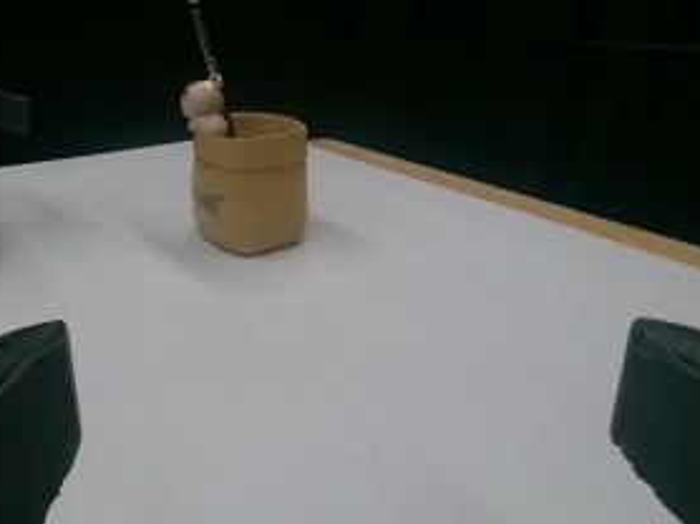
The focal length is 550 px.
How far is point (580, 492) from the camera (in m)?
0.190
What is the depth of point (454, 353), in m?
0.265
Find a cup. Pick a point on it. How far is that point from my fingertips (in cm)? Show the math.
Where the fingertips would meet: at (337, 333), depth: about 11.2 cm
Cup: at (248, 180), depth: about 33.6 cm
Ahead = object depth - fingertip depth = 33.6 - 11.2 = 22.4 cm
Right of the fingertips: about -3.7 cm
Down from the fingertips: about -8.1 cm
Total distance = sqrt(ahead^2 + right^2 + down^2) = sqrt(22.4^2 + (-3.7)^2 + (-8.1)^2) = 24.1 cm
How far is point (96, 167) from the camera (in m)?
0.543
